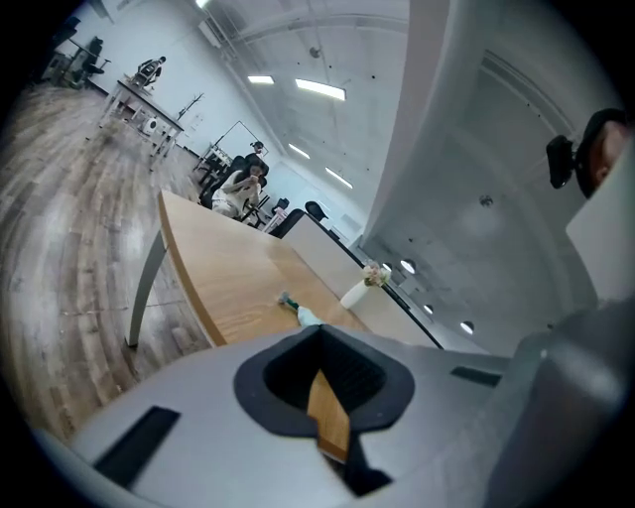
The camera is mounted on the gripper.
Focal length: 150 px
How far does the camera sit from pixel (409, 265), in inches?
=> The camera is 158.0 in from pixel (409, 265).
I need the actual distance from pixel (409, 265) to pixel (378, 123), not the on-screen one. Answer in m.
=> ~3.768 m
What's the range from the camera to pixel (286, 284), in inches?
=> About 18.6 in from the camera.
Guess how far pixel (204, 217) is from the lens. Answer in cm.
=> Approximately 36.8 cm.
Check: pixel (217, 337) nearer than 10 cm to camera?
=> no
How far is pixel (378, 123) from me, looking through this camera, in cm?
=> That's 245.4 cm.
